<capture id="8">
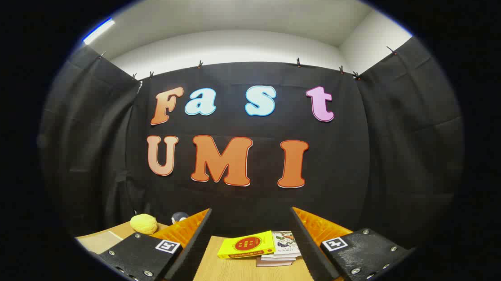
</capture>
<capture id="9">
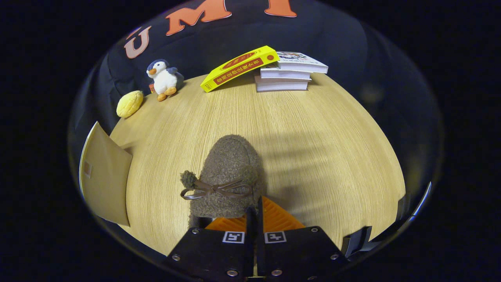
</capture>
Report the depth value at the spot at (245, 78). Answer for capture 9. about 39.5 centimetres
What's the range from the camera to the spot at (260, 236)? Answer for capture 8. about 54.6 centimetres
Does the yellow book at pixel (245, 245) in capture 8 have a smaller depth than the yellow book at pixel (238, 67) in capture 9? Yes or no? no
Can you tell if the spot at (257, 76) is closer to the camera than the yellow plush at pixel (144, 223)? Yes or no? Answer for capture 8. no
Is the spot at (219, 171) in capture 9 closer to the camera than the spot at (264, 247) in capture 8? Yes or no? yes
